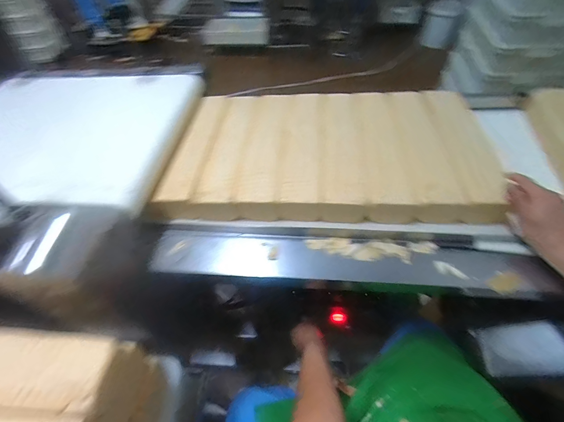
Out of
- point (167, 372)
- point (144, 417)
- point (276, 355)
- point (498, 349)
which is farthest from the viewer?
point (276, 355)

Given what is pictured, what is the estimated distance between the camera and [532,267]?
0.424m

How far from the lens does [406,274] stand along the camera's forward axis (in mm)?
438

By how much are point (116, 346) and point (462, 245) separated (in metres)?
0.511

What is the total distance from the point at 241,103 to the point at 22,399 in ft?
2.077

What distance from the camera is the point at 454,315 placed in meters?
0.590

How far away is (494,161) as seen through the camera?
0.518 meters

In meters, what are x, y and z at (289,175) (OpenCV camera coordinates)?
(0.013, -0.065, 0.524)

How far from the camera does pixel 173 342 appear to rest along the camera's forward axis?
3.094 ft

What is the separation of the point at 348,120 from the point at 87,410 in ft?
2.027

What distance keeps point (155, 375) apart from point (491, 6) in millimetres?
2731

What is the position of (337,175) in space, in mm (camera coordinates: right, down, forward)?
(100, -64, 521)

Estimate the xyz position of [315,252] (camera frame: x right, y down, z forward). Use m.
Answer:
(0.057, 0.070, 0.485)

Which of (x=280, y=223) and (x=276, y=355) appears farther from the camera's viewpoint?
(x=276, y=355)

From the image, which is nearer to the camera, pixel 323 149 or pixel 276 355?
pixel 323 149

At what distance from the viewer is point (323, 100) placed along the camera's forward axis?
676 millimetres

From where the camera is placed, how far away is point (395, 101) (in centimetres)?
64.3

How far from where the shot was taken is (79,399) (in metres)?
0.300

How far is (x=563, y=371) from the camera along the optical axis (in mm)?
462

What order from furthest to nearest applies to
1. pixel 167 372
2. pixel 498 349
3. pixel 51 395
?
pixel 498 349, pixel 167 372, pixel 51 395

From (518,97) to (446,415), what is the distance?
747mm

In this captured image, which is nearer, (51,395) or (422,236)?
(51,395)

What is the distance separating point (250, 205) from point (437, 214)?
1.050 ft
